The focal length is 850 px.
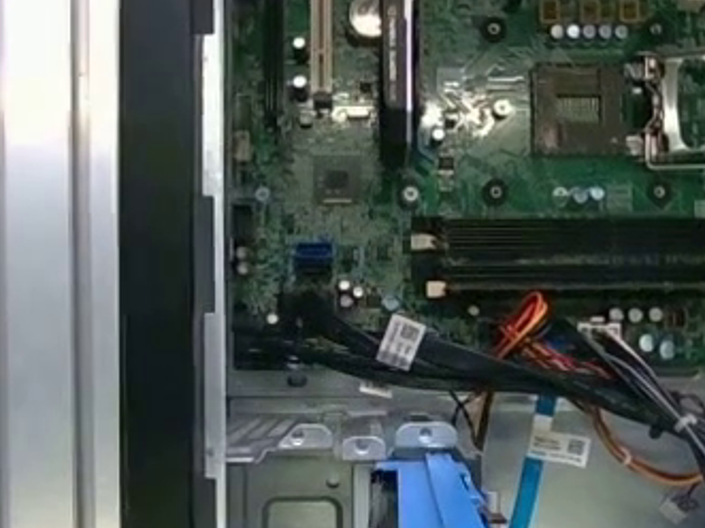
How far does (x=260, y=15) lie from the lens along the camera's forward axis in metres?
0.392

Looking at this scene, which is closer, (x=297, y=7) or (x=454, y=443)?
(x=454, y=443)

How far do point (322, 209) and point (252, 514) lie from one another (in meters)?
0.144

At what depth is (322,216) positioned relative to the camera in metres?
0.385

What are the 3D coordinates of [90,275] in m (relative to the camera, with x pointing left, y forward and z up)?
(0.123, 0.403, -0.006)

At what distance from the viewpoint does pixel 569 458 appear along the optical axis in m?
0.334

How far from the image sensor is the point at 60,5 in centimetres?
41.5

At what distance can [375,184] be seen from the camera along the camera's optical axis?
0.386 meters

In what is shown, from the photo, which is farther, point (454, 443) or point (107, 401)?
point (107, 401)

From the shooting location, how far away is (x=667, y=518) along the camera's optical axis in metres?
0.384

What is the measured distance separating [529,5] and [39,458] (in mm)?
310

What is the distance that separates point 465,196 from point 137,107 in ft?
0.626

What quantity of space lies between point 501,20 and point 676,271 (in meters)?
0.139

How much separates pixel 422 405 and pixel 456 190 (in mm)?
100

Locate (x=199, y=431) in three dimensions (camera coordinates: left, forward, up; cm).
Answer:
(4.1, 22.4, -4.5)

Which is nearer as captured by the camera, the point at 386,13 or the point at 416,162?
the point at 386,13

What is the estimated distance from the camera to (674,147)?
37.6cm

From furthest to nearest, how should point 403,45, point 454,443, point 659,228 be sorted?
point 659,228 → point 403,45 → point 454,443

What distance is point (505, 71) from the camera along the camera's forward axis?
1.280 feet

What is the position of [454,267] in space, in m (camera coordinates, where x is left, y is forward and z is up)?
(-0.045, 0.370, -0.002)

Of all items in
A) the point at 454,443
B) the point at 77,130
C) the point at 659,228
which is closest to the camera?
the point at 454,443

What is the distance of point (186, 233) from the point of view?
0.226m
